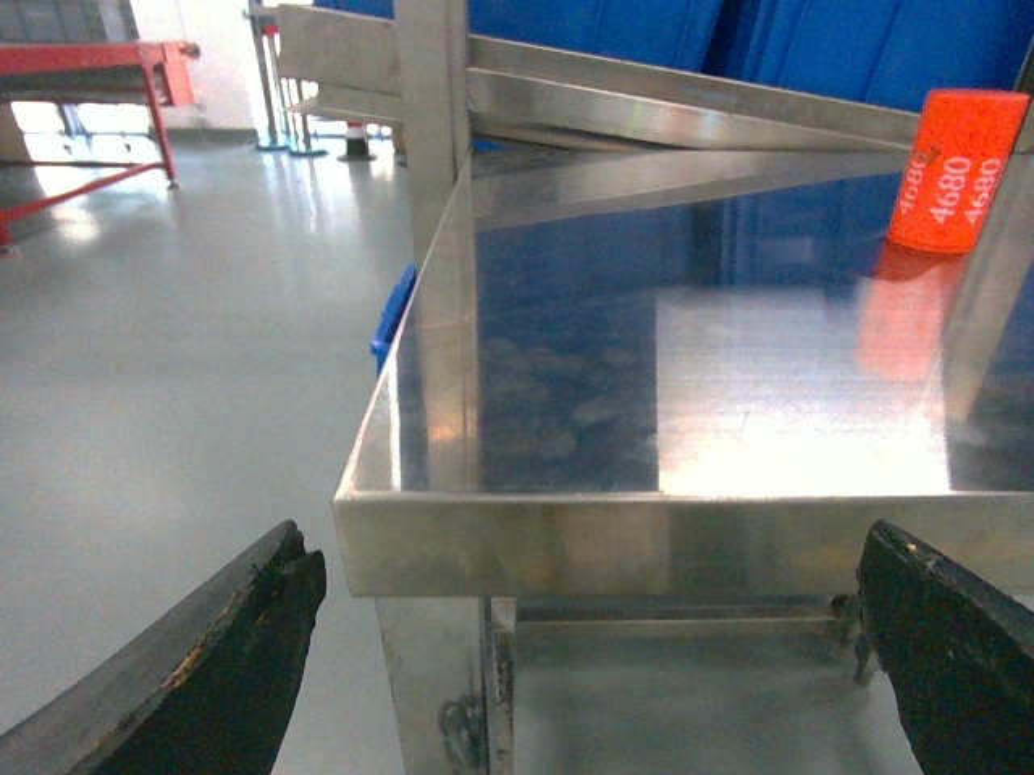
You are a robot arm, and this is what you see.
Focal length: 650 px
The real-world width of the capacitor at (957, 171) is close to 4.9 cm.
